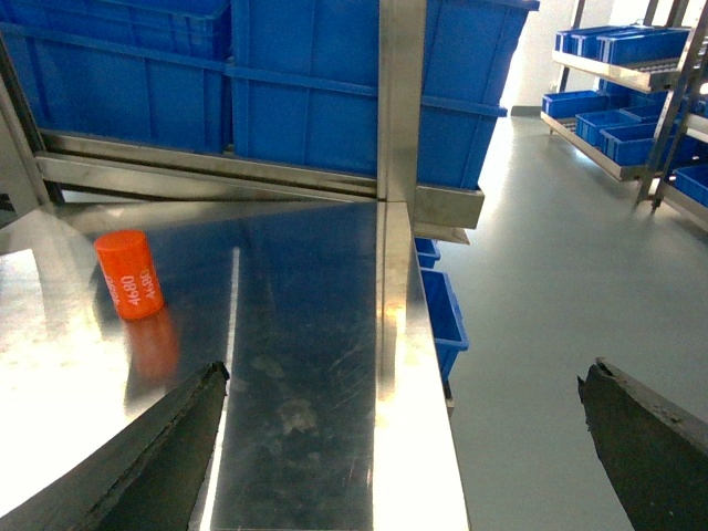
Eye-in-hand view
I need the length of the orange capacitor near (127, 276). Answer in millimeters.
Probably 93 millimeters.
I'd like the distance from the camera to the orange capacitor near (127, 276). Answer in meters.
Around 0.442 meters.
